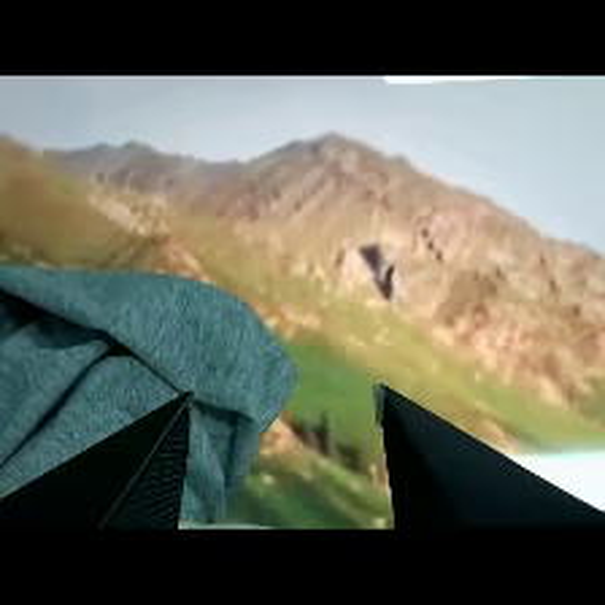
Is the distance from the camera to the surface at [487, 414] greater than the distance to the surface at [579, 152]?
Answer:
no
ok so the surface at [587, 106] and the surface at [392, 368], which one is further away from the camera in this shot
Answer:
surface at [587, 106]
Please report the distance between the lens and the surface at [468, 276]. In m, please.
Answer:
0.326
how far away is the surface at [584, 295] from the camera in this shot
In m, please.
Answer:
0.316
